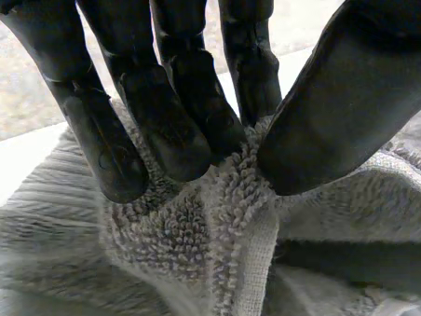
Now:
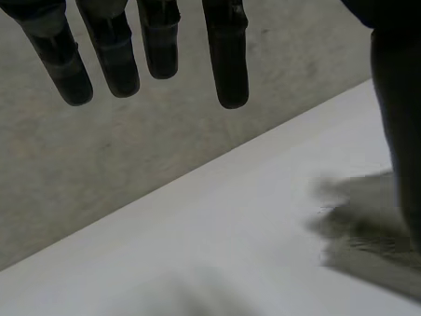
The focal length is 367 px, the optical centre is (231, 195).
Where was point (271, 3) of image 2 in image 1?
out of view
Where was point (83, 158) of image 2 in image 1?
[21, 72]
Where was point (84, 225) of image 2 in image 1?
[17, 134]
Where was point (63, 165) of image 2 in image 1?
[1, 75]
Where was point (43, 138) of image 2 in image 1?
out of view
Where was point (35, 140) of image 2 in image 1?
out of view
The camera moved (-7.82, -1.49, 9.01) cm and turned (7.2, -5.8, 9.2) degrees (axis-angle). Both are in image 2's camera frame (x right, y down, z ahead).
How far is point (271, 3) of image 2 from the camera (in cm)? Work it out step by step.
In image 1: out of view, so can't triangulate
Depth ≈ 65.4 cm
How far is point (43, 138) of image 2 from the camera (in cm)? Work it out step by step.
In image 1: out of view, so can't triangulate
Depth ≈ 53.1 cm
